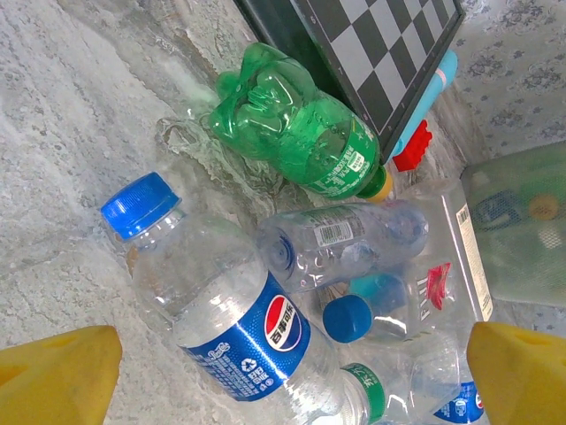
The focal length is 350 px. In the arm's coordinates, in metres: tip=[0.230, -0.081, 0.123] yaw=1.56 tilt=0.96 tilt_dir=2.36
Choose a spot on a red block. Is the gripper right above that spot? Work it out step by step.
Red block: pixel (415, 146)
Where the gripper would land: (165, 318)
Error right in the image ≈ 0.276 m
Error up in the image ≈ 0.155 m
Image right, in the arm's axes = (cos(yaw), sin(yaw)) = (cos(1.56), sin(1.56)) = (0.011, 1.000)
Image up, in the arm's axes = (-sin(yaw), cos(yaw)) = (-1.000, 0.011)
Move = error right * image right + error up * image up = 0.276 * (0.011, 1.000) + 0.155 * (-1.000, 0.011) = (-0.152, 0.278) m
New position = tip + move = (0.230, -0.081) + (-0.152, 0.278) = (0.078, 0.197) m
Length of the move = sqrt((-0.152)^2 + 0.278^2) = 0.317 m
Lined up (within 0.02 m)? 0.317 >= 0.02, so no
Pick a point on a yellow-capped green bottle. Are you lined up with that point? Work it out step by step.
Yellow-capped green bottle: pixel (301, 133)
Where the gripper would land: (165, 318)
Error right in the image ≈ 0.062 m
Error up in the image ≈ 0.095 m
Image right, in the arm's axes = (cos(yaw), sin(yaw)) = (cos(1.56), sin(1.56)) = (0.011, 1.000)
Image up, in the arm's axes = (-sin(yaw), cos(yaw)) = (-1.000, 0.011)
Move = error right * image right + error up * image up = 0.062 * (0.011, 1.000) + 0.095 * (-1.000, 0.011) = (-0.094, 0.063) m
New position = tip + move = (0.230, -0.081) + (-0.094, 0.063) = (0.136, -0.018) m
Length of the move = sqrt((-0.094)^2 + 0.063^2) = 0.113 m
Lined up (within 0.02 m)? 0.113 >= 0.02, so no
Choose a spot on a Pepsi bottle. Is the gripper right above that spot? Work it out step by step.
Pepsi bottle: pixel (222, 302)
Where the gripper would land: (165, 318)
Error right in the image ≈ 0.018 m
Error up in the image ≈ 0.006 m
Image right, in the arm's axes = (cos(yaw), sin(yaw)) = (cos(1.56), sin(1.56)) = (0.011, 1.000)
Image up, in the arm's axes = (-sin(yaw), cos(yaw)) = (-1.000, 0.011)
Move = error right * image right + error up * image up = 0.018 * (0.011, 1.000) + 0.006 * (-1.000, 0.011) = (-0.006, 0.018) m
New position = tip + move = (0.230, -0.081) + (-0.006, 0.018) = (0.224, -0.063) m
Length of the move = sqrt((-0.006)^2 + 0.018^2) = 0.019 m
Lined up (within 0.02 m)? 0.019 < 0.02, so yes
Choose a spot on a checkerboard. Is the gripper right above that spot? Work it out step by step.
Checkerboard: pixel (371, 53)
Where the gripper would land: (165, 318)
Error right in the image ≈ 0.162 m
Error up in the image ≈ 0.201 m
Image right, in the arm's axes = (cos(yaw), sin(yaw)) = (cos(1.56), sin(1.56)) = (0.011, 1.000)
Image up, in the arm's axes = (-sin(yaw), cos(yaw)) = (-1.000, 0.011)
Move = error right * image right + error up * image up = 0.162 * (0.011, 1.000) + 0.201 * (-1.000, 0.011) = (-0.199, 0.164) m
New position = tip + move = (0.230, -0.081) + (-0.199, 0.164) = (0.031, 0.083) m
Length of the move = sqrt((-0.199)^2 + 0.164^2) = 0.258 m
Lined up (within 0.02 m)? 0.258 >= 0.02, so no
